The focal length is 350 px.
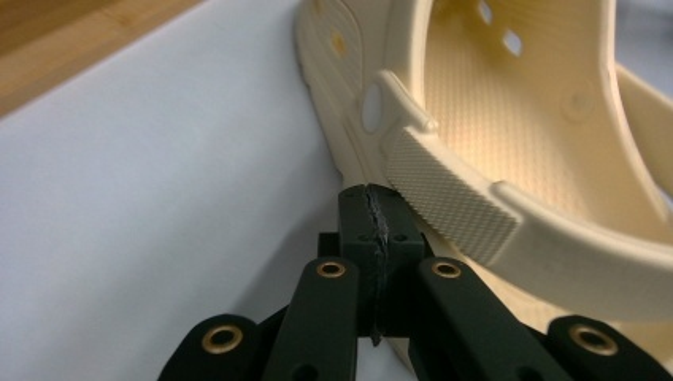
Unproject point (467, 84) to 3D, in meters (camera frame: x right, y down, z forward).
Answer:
(0.076, -0.062, 0.200)

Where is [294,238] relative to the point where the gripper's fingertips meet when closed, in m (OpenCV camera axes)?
(-0.027, 0.013, 0.032)

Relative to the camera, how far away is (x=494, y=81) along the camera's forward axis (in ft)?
0.66

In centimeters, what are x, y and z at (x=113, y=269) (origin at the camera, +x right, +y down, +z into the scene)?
(-8.4, 2.9, 12.8)

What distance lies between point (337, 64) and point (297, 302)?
4.53 inches

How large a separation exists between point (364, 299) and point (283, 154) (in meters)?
0.10

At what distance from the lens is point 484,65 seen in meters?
0.20

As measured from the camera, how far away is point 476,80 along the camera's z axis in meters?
0.20

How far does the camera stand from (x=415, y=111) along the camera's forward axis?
87mm

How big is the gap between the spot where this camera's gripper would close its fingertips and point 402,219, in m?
0.03

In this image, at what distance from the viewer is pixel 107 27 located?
17.6 cm

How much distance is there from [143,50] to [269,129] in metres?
0.08

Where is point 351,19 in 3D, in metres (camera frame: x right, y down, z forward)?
(0.005, -0.062, 0.125)

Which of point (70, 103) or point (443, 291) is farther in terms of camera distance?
point (70, 103)

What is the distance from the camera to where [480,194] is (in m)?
0.08

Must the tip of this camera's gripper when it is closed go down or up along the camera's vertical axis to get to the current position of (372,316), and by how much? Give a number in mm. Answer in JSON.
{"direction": "down", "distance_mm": 22}

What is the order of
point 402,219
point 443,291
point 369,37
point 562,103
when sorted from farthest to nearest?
point 562,103, point 369,37, point 402,219, point 443,291

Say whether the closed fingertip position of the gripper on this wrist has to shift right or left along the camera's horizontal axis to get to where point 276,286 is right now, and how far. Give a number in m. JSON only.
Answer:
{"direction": "left", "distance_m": 0.033}

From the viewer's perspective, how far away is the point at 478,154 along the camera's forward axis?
0.18 metres

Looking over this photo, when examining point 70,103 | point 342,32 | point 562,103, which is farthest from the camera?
point 562,103

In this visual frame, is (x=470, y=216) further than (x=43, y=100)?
No

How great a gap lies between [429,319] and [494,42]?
0.19 meters

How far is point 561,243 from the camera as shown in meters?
0.07

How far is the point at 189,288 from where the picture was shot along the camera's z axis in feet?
0.43

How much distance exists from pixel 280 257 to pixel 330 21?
0.10 m

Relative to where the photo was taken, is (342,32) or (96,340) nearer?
(96,340)
